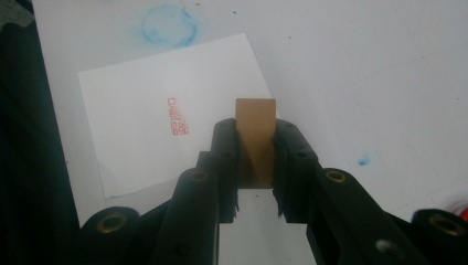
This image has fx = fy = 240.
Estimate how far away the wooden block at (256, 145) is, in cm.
9.4
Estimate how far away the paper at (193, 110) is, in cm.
19.5
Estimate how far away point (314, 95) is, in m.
0.218
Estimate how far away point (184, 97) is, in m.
0.201
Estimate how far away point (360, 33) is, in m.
0.244
